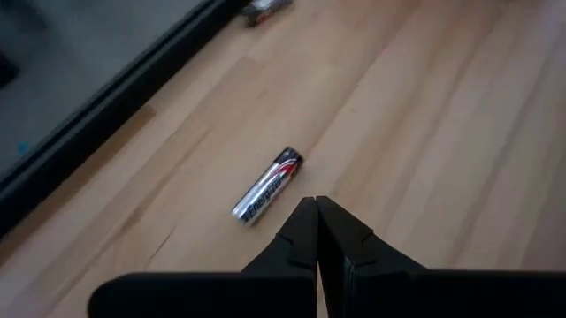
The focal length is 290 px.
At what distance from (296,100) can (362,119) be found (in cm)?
4.6

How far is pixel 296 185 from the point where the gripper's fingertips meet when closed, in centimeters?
5.4

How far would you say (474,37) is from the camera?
0.195 metres

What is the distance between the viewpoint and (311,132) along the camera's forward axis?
179 mm

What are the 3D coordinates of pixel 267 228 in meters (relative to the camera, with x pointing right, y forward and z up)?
(-0.009, 0.154, -0.036)

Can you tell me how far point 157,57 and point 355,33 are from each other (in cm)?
15.1

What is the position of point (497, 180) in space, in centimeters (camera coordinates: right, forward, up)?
(11.0, 14.6, -1.0)

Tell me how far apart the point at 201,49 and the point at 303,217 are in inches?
7.84

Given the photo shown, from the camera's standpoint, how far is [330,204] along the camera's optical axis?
9.8cm

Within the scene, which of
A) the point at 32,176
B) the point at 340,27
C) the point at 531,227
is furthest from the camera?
the point at 340,27

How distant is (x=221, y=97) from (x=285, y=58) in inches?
2.20

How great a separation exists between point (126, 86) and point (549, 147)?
10.40 inches

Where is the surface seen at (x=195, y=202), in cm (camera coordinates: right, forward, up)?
(-5.2, 16.8, -2.4)

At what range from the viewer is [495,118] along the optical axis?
163mm

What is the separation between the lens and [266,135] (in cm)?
18.3

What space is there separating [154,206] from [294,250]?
13.3 centimetres

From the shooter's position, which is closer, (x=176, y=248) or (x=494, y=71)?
(x=176, y=248)

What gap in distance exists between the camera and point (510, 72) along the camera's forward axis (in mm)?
176

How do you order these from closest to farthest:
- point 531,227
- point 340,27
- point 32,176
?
1. point 531,227
2. point 32,176
3. point 340,27

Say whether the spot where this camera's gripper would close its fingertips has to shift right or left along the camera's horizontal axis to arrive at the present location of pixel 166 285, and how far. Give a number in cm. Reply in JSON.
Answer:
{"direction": "left", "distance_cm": 2.5}

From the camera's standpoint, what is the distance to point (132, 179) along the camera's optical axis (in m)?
0.183

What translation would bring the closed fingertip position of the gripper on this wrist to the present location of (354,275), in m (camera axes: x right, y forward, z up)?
(0.004, -0.051, -0.004)

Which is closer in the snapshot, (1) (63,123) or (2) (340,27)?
(1) (63,123)

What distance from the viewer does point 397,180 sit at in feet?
0.509

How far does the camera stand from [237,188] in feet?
0.552

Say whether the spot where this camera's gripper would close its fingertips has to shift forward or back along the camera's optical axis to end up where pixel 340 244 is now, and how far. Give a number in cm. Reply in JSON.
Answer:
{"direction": "back", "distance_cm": 4.1}

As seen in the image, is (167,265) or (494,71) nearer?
(167,265)
